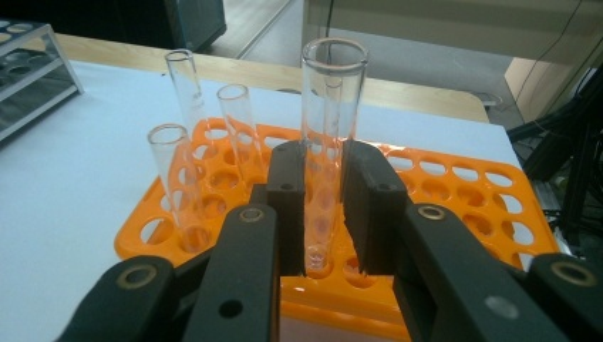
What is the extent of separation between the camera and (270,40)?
209.5 centimetres

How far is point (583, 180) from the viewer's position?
104.7 centimetres

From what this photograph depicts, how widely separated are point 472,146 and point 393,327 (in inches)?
8.51

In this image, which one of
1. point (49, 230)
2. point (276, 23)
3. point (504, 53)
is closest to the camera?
point (49, 230)

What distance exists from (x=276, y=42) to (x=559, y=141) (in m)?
1.656

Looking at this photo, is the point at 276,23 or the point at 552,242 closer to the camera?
the point at 552,242

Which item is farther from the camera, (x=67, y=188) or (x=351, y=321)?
(x=67, y=188)

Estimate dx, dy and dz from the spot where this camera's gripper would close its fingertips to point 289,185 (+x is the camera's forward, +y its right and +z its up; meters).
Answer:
(-0.032, -0.012, 0.003)

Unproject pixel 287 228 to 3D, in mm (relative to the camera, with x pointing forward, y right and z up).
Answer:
(80, -3, -15)

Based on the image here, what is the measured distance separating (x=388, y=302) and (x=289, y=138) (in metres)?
0.130

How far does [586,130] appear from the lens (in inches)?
40.90

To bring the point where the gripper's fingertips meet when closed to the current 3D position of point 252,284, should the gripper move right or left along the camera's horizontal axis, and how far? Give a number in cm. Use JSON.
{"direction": "left", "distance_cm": 1.7}

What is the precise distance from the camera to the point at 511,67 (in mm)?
1787

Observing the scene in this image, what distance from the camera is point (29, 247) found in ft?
0.692

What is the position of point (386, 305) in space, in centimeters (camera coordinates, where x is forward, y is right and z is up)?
(14.7, 4.1, -6.4)

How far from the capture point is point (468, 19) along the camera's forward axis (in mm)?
1216

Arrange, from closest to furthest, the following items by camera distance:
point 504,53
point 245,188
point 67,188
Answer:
point 245,188, point 67,188, point 504,53

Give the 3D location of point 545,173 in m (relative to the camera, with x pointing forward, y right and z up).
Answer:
(1.274, 1.015, -0.010)

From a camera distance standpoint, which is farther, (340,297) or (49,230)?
(49,230)

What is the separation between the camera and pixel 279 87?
40.8 cm

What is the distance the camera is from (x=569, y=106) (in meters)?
1.075

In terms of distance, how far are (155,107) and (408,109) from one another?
295 millimetres

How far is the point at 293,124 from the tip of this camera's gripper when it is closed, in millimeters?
215

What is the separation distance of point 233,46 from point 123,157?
6.271 feet

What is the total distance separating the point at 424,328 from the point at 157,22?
5.278 feet

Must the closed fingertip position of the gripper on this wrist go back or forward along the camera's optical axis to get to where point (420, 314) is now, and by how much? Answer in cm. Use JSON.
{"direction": "back", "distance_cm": 4.3}

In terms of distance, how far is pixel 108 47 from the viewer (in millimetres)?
467
